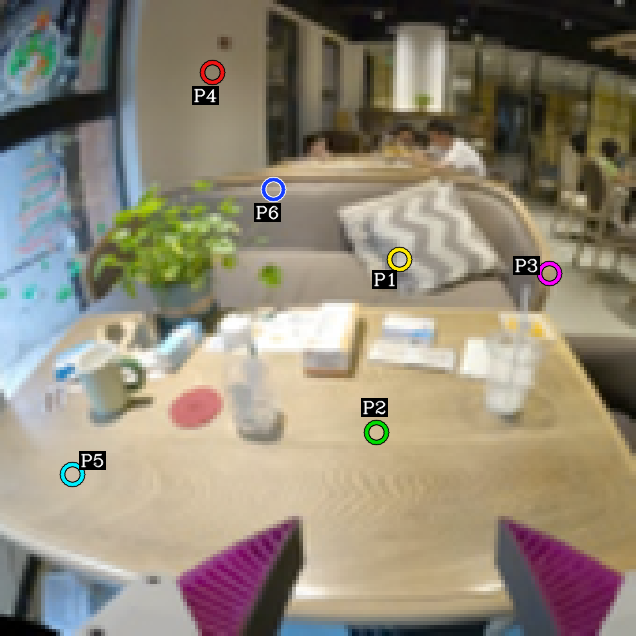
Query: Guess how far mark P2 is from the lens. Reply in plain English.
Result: By my estimate, mark P2 is 54.3 cm from the camera.
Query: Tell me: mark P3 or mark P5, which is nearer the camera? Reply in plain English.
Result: For mark P3 versus mark P5, closer to the camera is mark P5.
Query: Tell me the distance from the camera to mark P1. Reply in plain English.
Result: Along the camera's viewing axis, mark P1 is 141.3 cm out.
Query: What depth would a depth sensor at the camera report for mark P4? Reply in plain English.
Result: By my estimate, mark P4 is 245.8 cm from the camera.
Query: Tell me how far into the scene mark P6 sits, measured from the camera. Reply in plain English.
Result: Seen from the camera, mark P6 lies at a depth of 171.9 cm.
